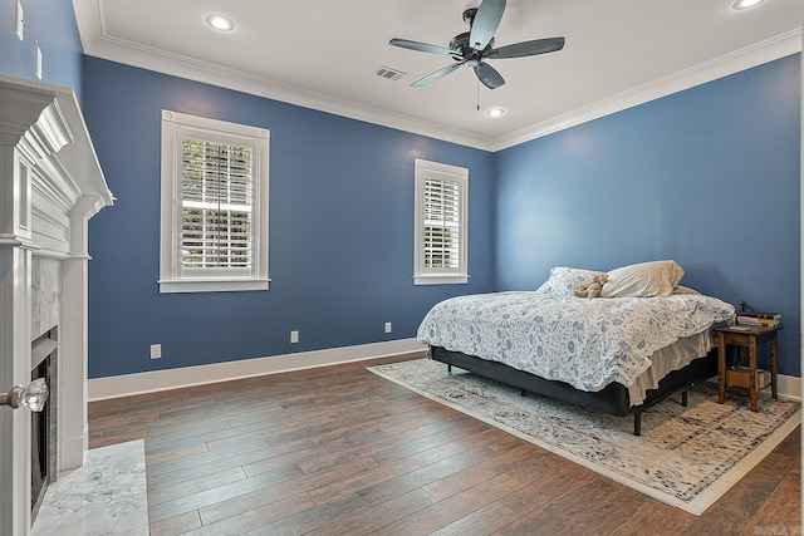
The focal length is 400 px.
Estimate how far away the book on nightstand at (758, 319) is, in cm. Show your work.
Edge pixels: (736, 318), (780, 320)
Real size ≈ 34.7 cm
Apparent size = √((780 - 736)² + (320 - 318)²) = 44 px
Distance = focal length × real size / apparent size = 400 × 34.7 / 44 = 315.5 cm
